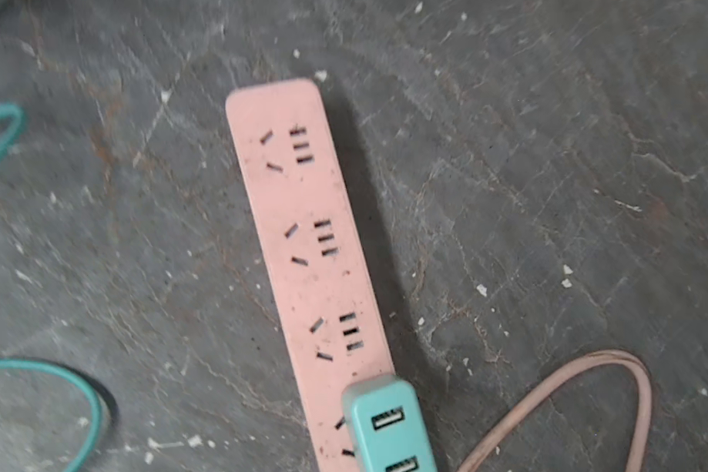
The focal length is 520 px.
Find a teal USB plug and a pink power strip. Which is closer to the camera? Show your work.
Teal USB plug: pixel (381, 406), depth ≈ 19.2 cm
Pink power strip: pixel (278, 120), depth ≈ 23.6 cm
Compare the depths: 19.2 < 23.6
Answer: teal USB plug
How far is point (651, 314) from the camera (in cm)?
30.8
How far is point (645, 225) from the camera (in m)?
0.313
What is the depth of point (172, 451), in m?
0.238
